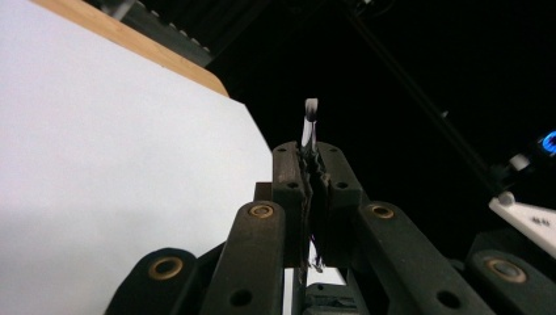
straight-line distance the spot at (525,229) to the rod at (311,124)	5.2 in.
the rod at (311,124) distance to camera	3.8 in.
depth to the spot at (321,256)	3.3 in.
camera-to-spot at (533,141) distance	35.2 in.
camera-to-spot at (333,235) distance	3.2 in.
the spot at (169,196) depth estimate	10.4 in.
